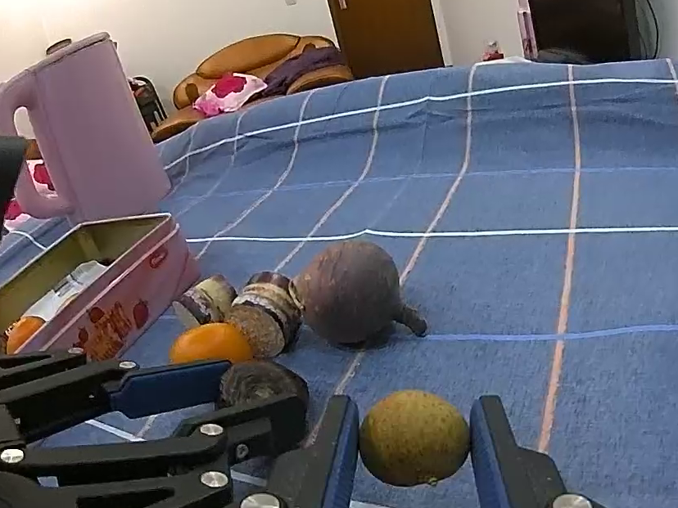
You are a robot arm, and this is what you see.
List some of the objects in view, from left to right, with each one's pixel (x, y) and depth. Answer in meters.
- pink pillow: [230, 92]; 3.291 m
- brown leather chair: [259, 56]; 3.586 m
- purple beetroot: [350, 293]; 0.214 m

